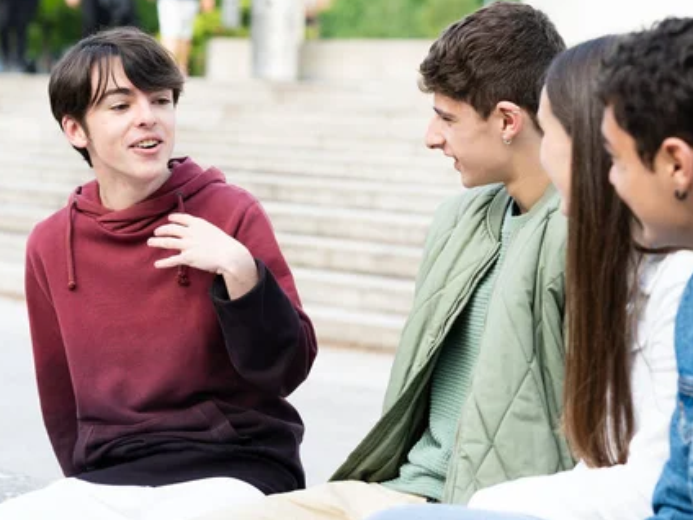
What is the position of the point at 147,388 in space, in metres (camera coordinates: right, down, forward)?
(-0.44, 0.28, 3.34)

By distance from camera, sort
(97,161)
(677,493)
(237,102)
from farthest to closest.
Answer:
(237,102) → (97,161) → (677,493)

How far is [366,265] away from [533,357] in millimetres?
6404

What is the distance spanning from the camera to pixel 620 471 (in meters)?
2.37

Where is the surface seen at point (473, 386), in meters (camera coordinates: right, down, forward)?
(0.23, 0.23, 2.74)

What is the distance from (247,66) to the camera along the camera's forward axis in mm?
17191

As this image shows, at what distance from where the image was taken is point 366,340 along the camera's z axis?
813 centimetres

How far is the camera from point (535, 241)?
2805 millimetres

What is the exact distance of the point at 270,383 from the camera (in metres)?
3.25

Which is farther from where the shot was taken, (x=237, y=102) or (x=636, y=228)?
(x=237, y=102)

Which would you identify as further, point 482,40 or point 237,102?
point 237,102

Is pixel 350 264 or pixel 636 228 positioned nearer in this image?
pixel 636 228

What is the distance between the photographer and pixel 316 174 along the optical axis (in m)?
11.1

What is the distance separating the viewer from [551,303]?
274cm

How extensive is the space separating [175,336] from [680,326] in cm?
145

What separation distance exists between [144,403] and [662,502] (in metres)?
1.46

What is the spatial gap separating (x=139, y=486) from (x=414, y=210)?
684 centimetres

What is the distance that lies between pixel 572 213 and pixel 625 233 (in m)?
0.09

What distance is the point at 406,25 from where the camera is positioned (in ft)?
259

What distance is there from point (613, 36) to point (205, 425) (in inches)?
54.1

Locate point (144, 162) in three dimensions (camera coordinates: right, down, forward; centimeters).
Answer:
(-45, -22, 342)

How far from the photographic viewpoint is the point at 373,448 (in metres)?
3.08

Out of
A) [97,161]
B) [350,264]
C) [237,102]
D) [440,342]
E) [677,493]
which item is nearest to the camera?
[677,493]
